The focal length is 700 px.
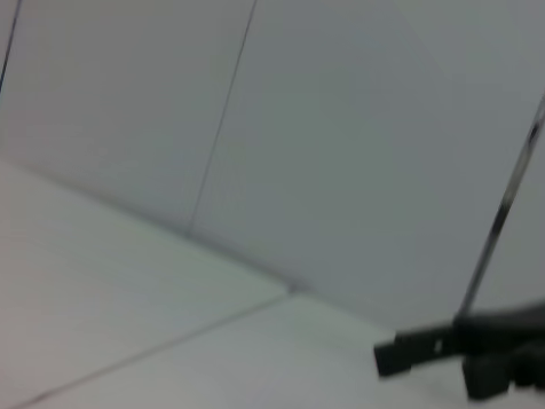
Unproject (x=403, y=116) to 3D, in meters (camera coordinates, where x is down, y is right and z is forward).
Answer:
(-0.105, 0.155, 0.837)

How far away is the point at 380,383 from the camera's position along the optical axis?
2.263 feet

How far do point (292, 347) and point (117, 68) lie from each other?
0.508 metres

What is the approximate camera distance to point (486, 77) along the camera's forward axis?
79.7 cm

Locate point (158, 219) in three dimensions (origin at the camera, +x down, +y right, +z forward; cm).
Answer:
(2.1, -16.3, 99.3)

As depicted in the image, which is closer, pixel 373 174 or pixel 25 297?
pixel 25 297

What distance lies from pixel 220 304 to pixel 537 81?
421mm

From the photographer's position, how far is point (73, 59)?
1.026 metres

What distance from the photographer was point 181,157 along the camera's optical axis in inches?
38.07

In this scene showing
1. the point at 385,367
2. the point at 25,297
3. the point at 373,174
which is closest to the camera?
the point at 385,367

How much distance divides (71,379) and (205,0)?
1.887 feet

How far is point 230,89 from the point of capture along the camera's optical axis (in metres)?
0.924

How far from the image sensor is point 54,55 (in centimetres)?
103.9

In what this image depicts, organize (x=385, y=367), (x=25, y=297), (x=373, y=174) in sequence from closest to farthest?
(x=385, y=367) → (x=25, y=297) → (x=373, y=174)

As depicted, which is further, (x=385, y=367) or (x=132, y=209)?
(x=132, y=209)

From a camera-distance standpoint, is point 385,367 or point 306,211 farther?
point 306,211

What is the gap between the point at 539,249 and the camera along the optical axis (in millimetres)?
800

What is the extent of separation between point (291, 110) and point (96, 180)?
1.085 ft

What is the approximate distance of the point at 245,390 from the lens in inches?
23.20

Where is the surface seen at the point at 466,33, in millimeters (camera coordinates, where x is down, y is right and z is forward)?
(-192, 217, 801)

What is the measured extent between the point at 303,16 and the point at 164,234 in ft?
1.122

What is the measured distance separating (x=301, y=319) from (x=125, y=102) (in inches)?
16.58

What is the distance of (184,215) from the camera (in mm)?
974
